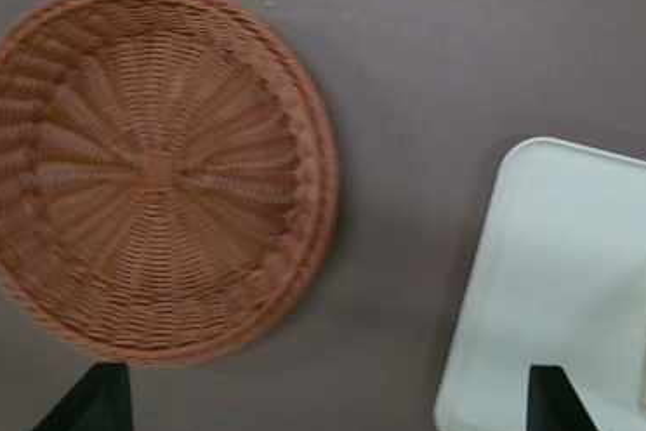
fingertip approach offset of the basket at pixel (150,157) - 38.1 cm
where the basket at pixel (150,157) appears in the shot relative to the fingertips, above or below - above
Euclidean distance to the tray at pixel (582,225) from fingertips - 40.8 cm
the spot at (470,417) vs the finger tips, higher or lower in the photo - lower
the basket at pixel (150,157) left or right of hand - left
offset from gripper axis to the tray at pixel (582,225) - right by 17.1 cm; down by 6.3 cm
